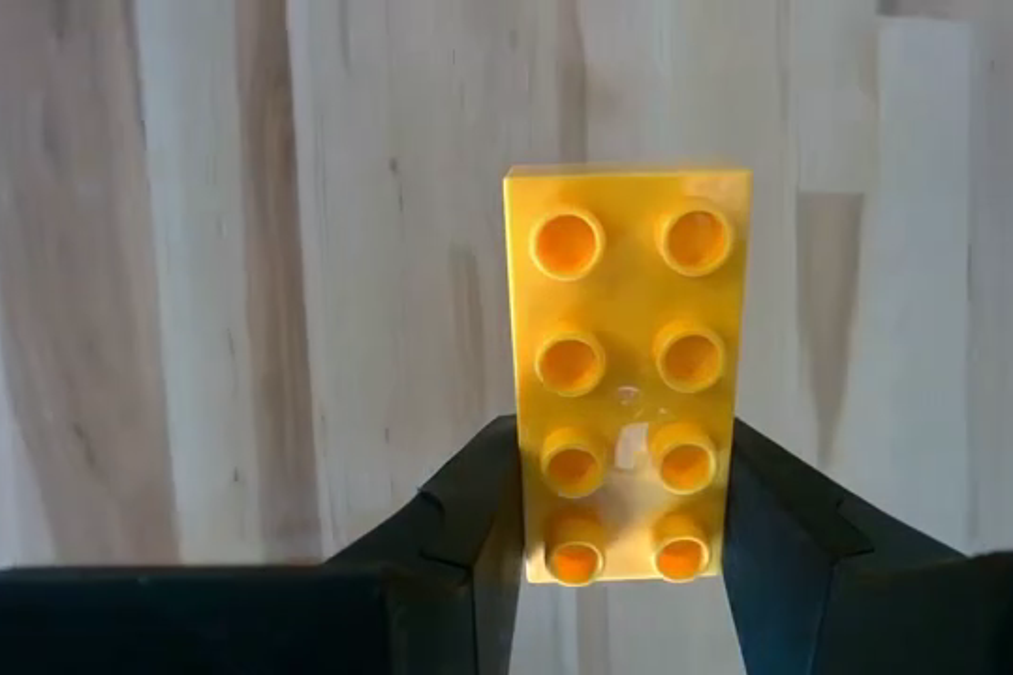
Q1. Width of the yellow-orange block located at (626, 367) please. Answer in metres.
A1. Around 0.031 metres, I'd say.

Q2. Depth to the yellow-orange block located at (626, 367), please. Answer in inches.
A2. Maybe 3.3 inches.

